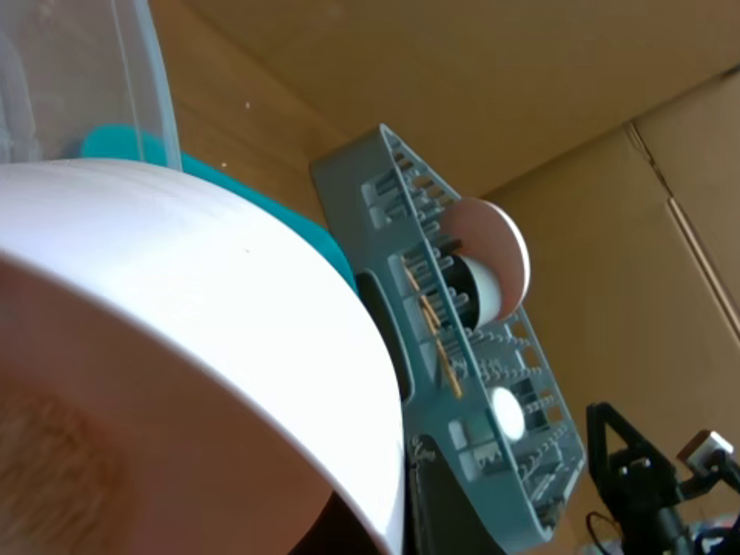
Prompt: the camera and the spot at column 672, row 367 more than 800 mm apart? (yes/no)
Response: Yes.

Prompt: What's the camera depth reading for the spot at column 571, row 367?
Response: Around 1041 mm.

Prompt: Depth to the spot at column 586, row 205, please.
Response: 1082 mm.

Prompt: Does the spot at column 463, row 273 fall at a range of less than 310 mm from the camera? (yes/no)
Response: No.

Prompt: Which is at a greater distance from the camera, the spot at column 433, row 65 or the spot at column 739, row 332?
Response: I think the spot at column 739, row 332.

